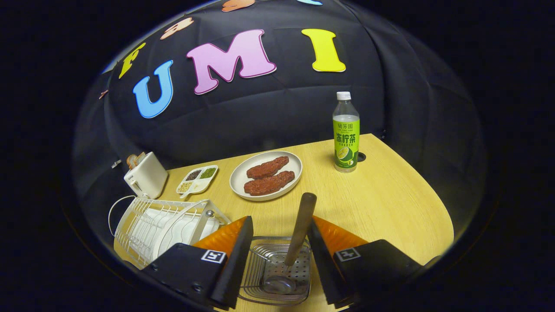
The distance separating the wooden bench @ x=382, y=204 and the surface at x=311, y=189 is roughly 16.3cm.
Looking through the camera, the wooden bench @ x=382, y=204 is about 21.5cm away.
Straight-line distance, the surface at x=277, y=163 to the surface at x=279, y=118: 24.8cm.
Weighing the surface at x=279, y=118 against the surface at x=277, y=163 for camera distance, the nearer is the surface at x=277, y=163.
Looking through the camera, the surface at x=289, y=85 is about 47.5cm away.
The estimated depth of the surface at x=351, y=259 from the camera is 5.6cm.
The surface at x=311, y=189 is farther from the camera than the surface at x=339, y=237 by 21.7cm.
